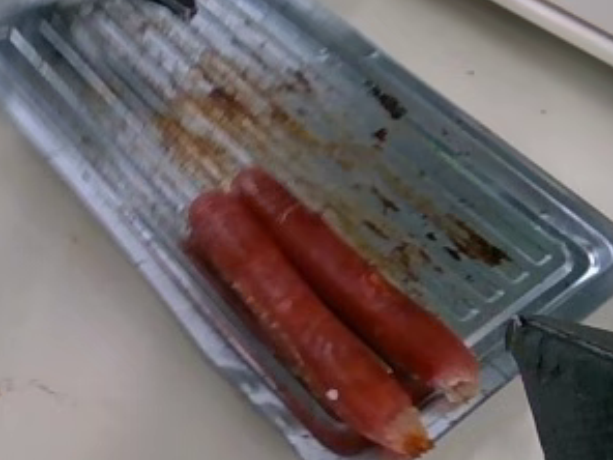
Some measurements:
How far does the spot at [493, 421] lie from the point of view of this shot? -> 247 millimeters
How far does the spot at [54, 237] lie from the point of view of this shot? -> 286 millimeters
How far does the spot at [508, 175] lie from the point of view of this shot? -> 311 millimeters
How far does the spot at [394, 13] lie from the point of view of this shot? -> 407 millimeters
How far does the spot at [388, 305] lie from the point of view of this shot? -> 237 millimeters
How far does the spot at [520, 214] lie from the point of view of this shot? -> 299 millimeters
